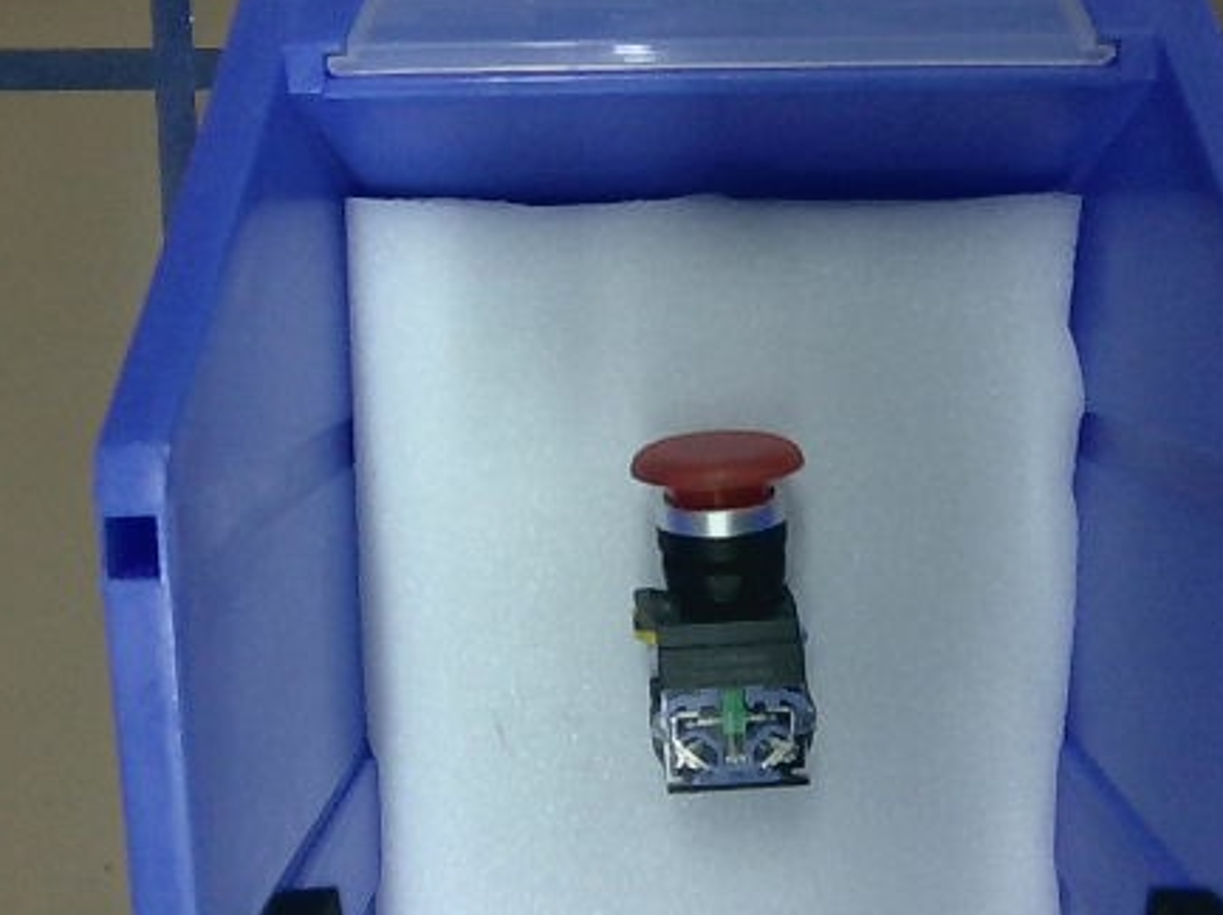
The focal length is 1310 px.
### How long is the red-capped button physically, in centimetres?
about 3.5 cm

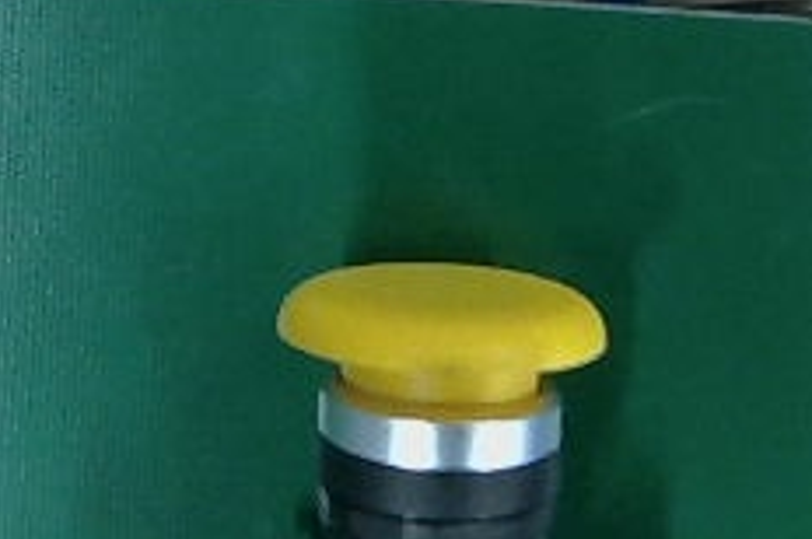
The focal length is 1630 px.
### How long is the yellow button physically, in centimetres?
about 3.9 cm

